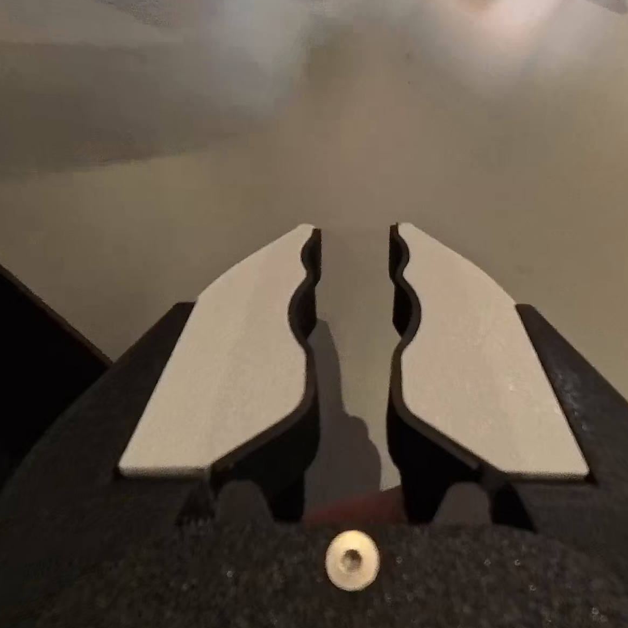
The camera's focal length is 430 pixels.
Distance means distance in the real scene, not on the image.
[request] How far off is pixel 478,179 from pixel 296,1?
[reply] 18.3 centimeters
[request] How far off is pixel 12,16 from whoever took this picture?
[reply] 23.7 centimeters
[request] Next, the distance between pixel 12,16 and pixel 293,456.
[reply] 29.5 centimeters
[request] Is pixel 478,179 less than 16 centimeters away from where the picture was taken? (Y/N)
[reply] N
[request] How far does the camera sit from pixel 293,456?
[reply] 7.6 centimeters
